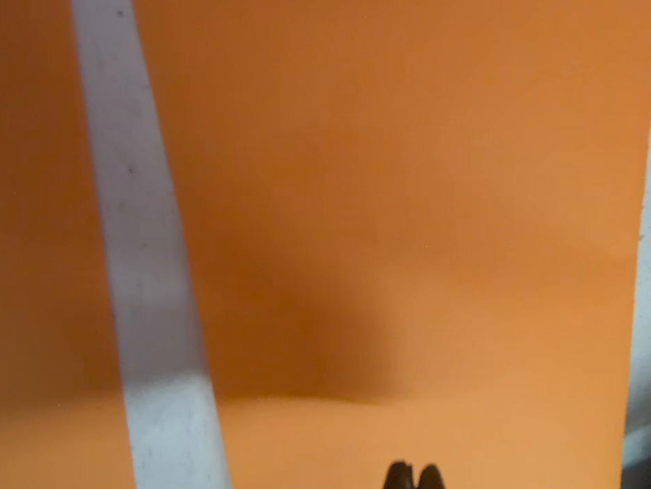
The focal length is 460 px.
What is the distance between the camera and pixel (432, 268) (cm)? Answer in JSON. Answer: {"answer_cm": 10.7}
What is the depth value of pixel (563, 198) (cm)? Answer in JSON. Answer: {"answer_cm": 10.6}
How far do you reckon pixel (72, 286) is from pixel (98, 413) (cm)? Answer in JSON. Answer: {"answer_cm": 2.8}
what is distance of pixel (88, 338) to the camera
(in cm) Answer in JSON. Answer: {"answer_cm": 10.2}
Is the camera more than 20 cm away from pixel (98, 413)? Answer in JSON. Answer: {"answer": false}
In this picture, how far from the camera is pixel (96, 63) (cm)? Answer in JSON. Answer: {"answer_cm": 8.4}
